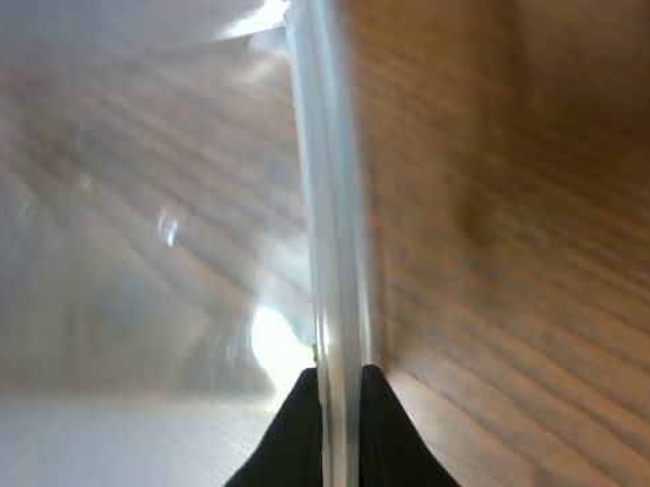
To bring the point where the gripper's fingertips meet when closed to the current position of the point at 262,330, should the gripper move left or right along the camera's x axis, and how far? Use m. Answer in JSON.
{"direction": "left", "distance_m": 0.029}

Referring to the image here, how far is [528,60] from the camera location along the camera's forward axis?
0.511 ft

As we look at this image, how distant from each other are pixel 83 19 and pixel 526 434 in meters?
0.264

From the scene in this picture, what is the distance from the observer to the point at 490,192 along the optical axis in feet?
0.532

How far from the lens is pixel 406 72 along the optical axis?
0.168m

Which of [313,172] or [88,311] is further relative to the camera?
[88,311]

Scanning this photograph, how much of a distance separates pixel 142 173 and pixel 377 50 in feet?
0.384

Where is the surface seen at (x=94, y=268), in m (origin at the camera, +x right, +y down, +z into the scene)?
(-0.111, 0.012, 0.214)

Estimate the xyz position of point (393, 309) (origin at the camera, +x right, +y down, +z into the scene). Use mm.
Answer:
(27, 26, 175)

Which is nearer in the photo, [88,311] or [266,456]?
[266,456]

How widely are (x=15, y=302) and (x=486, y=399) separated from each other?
23.3 centimetres

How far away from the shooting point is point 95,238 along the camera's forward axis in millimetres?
213

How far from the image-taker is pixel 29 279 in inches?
8.89

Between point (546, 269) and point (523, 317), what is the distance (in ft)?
0.064

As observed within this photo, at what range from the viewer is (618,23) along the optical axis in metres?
0.147

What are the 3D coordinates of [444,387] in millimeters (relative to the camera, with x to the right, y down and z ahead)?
(47, 57, 171)

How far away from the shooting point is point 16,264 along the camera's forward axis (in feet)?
0.746

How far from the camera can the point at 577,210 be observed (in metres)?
0.154

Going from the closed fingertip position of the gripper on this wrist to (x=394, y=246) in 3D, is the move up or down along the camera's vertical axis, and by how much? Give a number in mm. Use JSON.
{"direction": "up", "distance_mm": 33}

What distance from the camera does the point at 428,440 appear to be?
0.174 meters

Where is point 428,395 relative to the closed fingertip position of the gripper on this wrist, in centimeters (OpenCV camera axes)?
(3.9, 2.6, 7.8)

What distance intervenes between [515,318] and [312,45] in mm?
134

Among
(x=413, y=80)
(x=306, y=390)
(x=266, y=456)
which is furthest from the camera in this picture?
(x=413, y=80)

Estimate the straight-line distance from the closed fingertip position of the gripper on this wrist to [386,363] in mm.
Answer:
86

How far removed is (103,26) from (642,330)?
0.257 m

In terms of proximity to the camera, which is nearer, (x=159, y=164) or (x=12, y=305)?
(x=159, y=164)

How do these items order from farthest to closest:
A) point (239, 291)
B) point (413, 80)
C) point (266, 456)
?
1. point (239, 291)
2. point (413, 80)
3. point (266, 456)
